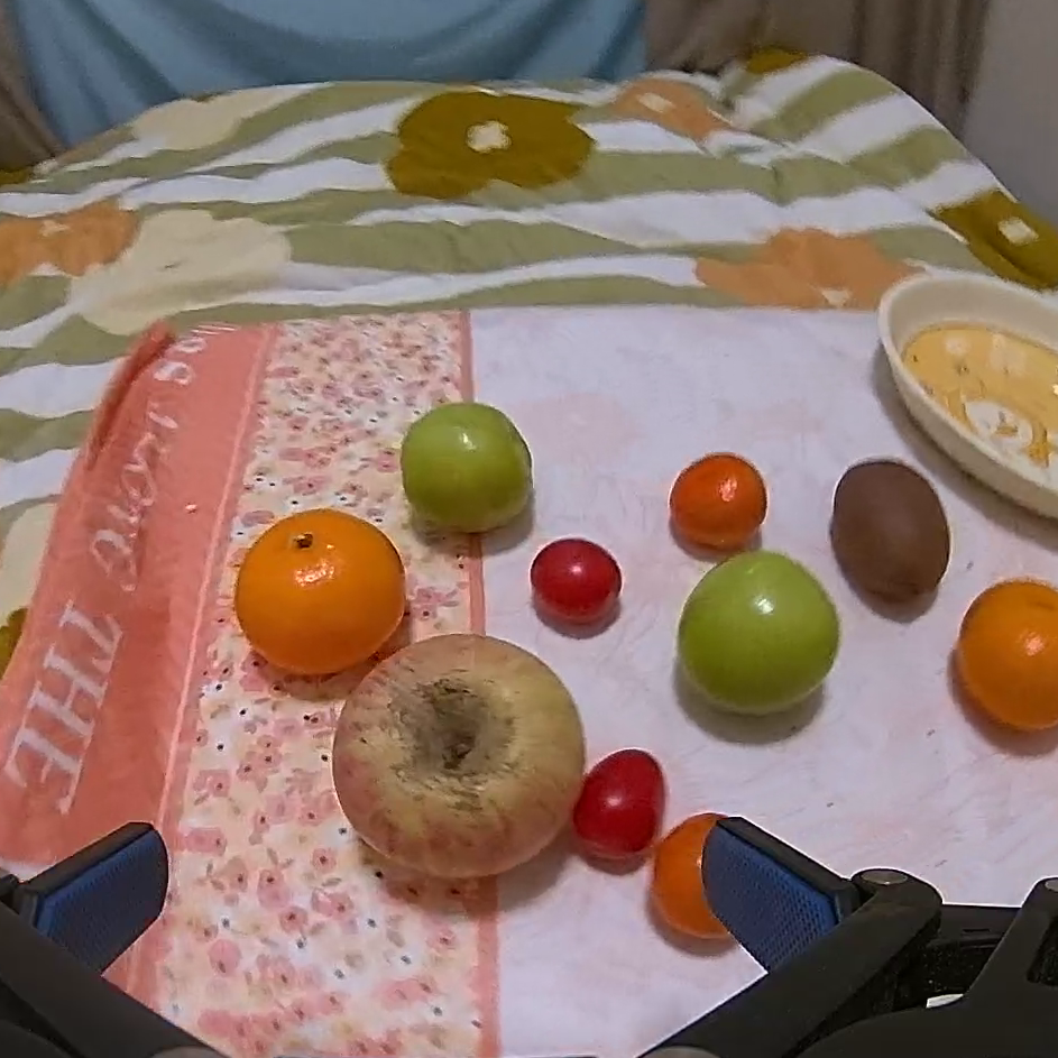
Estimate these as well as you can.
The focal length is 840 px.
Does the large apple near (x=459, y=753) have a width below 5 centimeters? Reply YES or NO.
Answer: NO.
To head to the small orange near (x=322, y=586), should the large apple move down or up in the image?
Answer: Up.
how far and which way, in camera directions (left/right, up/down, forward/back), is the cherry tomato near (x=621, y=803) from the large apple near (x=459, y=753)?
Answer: 4.9 centimeters right, then 1.9 centimeters down, then 2.0 centimeters forward.
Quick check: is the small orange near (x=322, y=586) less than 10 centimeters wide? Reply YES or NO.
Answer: YES.
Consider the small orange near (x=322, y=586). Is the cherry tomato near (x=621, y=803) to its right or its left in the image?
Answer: Right.
